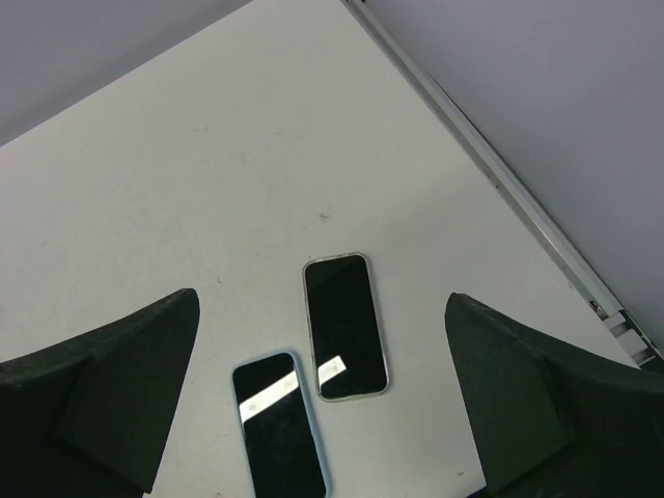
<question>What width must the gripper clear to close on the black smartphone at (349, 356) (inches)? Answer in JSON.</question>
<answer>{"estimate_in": 2.9}</answer>
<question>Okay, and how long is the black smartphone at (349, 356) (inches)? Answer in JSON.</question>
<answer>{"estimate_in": 5.9}</answer>
